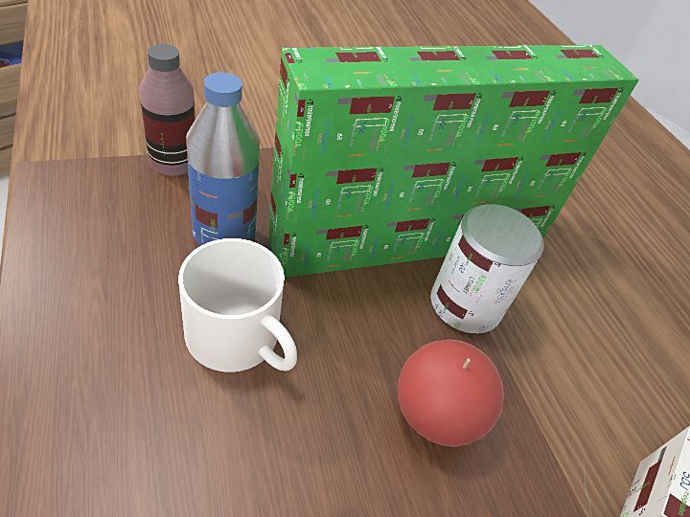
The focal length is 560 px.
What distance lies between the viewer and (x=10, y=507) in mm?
389

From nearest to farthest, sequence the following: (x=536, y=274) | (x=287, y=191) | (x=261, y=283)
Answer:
(x=287, y=191) → (x=261, y=283) → (x=536, y=274)

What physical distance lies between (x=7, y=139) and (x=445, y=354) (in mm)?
1771

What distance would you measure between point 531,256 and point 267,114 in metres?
0.415

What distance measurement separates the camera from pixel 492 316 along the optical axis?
0.527m

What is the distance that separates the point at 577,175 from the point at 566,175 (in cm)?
1.4

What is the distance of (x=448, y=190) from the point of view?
0.532 meters

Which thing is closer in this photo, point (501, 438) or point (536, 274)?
point (501, 438)

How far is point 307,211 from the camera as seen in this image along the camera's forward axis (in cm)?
49.8

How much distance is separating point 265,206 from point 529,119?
28.9 cm

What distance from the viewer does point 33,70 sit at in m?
0.727

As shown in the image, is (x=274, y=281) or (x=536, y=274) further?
(x=536, y=274)

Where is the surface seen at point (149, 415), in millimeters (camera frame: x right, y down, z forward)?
(-156, 125, 448)

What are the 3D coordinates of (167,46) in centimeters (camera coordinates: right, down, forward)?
(-17.8, -21.2, 55.9)

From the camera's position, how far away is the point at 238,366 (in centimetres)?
47.9

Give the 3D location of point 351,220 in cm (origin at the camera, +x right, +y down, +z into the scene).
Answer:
(0.6, -3.5, 52.5)

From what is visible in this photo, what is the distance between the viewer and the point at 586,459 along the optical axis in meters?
0.482

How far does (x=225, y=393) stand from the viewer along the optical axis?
1.542 feet

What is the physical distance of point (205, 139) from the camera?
463 mm

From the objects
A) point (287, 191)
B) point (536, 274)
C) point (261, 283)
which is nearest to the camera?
point (287, 191)

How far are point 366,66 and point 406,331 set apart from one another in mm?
247

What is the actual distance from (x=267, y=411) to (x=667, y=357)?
0.402 meters
